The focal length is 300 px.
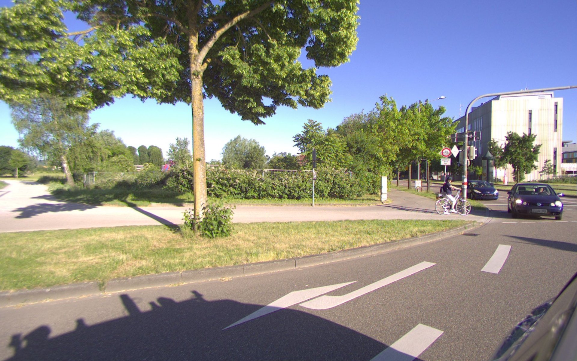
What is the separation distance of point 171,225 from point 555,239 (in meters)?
10.4

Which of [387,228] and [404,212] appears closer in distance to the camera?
[387,228]

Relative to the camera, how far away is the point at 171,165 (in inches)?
3067

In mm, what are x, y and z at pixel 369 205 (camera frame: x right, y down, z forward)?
(4387, 1426, 15455)

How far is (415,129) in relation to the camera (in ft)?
88.0

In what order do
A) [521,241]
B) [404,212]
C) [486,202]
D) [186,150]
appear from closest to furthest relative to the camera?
[521,241], [404,212], [486,202], [186,150]

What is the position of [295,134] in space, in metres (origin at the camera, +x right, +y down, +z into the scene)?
(0.89, -3.29, 24.05)

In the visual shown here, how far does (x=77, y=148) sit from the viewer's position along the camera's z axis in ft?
95.6

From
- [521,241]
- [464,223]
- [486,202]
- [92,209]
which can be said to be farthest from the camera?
[486,202]

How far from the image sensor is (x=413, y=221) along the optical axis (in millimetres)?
9827

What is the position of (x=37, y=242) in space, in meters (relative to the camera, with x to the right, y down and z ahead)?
(-5.34, 1.35, 6.44)

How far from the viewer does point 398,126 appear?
2458 cm

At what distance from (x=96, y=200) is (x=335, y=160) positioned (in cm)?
1514

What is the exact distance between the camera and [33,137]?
2601 cm

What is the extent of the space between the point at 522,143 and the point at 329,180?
60511mm

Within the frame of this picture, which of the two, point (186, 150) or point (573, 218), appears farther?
point (186, 150)

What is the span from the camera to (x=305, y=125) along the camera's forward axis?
909 inches

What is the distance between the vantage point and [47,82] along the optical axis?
524 centimetres

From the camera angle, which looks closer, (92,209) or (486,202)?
(92,209)

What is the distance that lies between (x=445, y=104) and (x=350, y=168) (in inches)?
474

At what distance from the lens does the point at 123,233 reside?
24.5 ft

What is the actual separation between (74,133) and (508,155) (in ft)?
239

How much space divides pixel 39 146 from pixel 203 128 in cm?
2855
